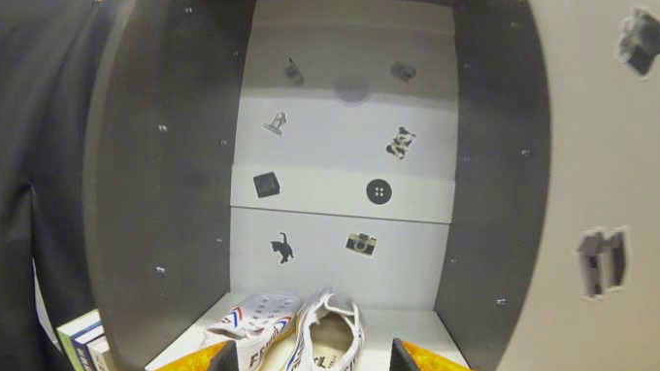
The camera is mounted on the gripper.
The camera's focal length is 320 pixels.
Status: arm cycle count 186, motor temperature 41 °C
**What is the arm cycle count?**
186 cycles

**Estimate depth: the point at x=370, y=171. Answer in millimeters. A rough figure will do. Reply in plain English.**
Roughly 462 mm.

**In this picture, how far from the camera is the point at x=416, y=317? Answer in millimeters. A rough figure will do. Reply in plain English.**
I'd say 425 mm.

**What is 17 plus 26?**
43

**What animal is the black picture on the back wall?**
A cat

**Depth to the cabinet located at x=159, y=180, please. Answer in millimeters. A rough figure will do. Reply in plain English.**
Approximately 283 mm.

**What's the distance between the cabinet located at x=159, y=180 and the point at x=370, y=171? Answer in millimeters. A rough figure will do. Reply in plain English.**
About 289 mm, straight-line.

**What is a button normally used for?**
It is used to fasten clothing.

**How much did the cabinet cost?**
I can't tell the cabinet's price from the photo.

